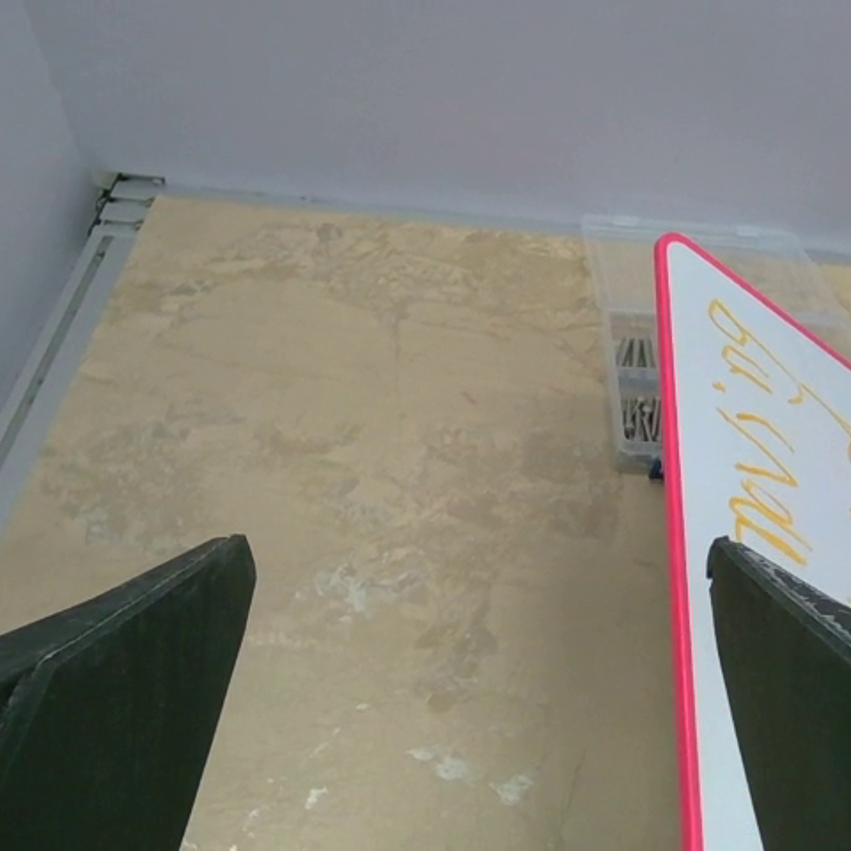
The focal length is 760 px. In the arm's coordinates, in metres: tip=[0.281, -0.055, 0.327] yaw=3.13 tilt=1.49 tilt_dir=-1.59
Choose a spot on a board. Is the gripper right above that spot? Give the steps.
Board: at (811, 470)
Spot straight below the gripper: (444, 836)
Offset right in the image ≈ 0.181 m
Offset up in the image ≈ 0.153 m
Image right, in the arm's axes = (cos(yaw), sin(yaw)) = (cos(3.13), sin(3.13)) = (-1.000, 0.012)
Image up, in the arm's axes = (-sin(yaw), cos(yaw)) = (-0.012, -1.000)
Move = offset right × image right + offset up × image up = 0.181 × (-1.000, 0.012) + 0.153 × (-0.012, -1.000) = (-0.183, -0.151) m
Goal = tip + move = (0.281, -0.055) + (-0.183, -0.151) = (0.098, -0.206) m
Length of the move = √((-0.183)² + (-0.151)²) = 0.237 m
Lined up (within 0.02 m)? 0.237 ≥ 0.02, so no
